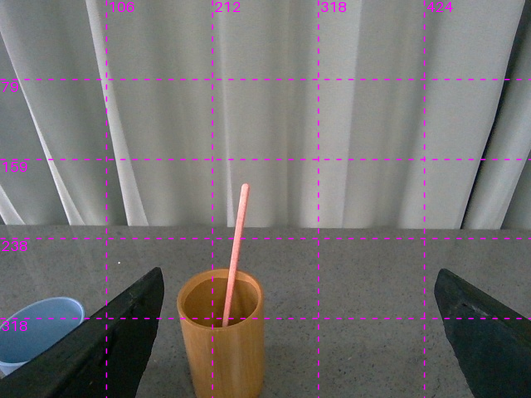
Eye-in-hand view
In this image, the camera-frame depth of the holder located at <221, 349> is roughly 28.9 centimeters.
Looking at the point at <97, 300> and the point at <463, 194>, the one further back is the point at <463, 194>.
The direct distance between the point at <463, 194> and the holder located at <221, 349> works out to 53.5 centimeters.
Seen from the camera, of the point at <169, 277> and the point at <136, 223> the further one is the point at <136, 223>.
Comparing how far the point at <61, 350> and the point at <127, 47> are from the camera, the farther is the point at <127, 47>.
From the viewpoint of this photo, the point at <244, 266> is 54.9 centimeters away.
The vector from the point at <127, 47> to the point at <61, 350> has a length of 51.3 centimeters.
